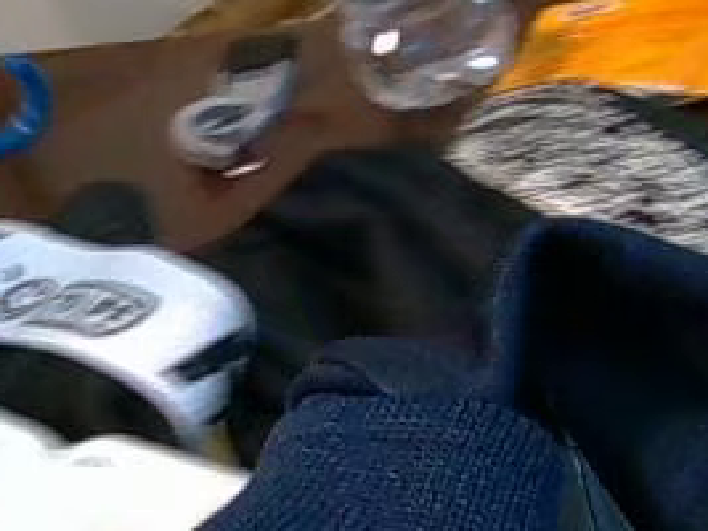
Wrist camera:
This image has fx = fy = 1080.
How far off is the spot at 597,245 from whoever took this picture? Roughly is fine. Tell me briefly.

Roughly 11cm.

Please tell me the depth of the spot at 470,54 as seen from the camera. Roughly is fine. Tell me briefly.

47cm, roughly.

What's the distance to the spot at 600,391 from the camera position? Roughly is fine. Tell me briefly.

10cm from the camera.

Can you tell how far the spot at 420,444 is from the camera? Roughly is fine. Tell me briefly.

Looks like 8cm.

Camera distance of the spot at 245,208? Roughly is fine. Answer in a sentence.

I'd say 47cm.

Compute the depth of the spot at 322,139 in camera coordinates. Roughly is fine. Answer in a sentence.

The spot at 322,139 sits about 50cm away.

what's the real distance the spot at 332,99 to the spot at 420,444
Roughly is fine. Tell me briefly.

Around 45cm, point to point.

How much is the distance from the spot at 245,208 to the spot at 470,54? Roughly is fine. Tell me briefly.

Estimated: 12cm.

